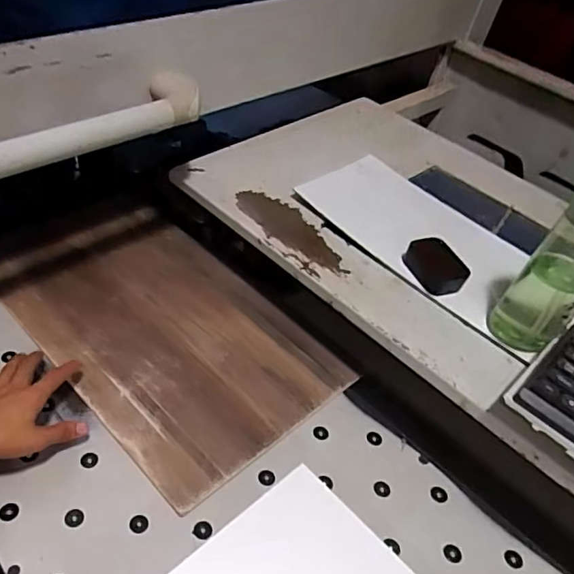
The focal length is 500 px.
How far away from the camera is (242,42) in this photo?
0.816m

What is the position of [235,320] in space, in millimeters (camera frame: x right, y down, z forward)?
(-79, 53, 754)

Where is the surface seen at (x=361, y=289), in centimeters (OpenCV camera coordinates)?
(9.4, 0.7, 67.5)

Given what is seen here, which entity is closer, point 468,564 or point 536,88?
point 468,564

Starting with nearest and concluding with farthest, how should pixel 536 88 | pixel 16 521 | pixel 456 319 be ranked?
pixel 16 521, pixel 456 319, pixel 536 88

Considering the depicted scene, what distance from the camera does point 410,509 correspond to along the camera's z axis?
23.26 inches

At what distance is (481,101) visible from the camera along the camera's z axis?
3.817 feet

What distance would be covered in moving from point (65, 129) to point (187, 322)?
300 mm

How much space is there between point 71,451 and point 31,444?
83 mm

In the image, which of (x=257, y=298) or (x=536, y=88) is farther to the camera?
(x=536, y=88)

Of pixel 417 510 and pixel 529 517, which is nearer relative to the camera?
pixel 417 510

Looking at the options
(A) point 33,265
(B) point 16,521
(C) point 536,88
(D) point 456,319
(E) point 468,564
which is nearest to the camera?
(B) point 16,521

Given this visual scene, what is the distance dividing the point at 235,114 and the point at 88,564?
85.6 cm

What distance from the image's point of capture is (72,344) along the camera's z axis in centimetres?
67.7

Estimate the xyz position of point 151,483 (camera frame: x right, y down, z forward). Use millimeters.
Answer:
(-158, 230, 550)

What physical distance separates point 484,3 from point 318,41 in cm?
46.2

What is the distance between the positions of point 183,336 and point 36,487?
0.925ft

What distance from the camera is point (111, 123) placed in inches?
22.99

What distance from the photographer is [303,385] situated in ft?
2.254

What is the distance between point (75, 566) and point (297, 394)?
1.120 ft

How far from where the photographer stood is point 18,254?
79.5cm

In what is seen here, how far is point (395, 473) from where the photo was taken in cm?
62.0

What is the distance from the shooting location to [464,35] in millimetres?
1157
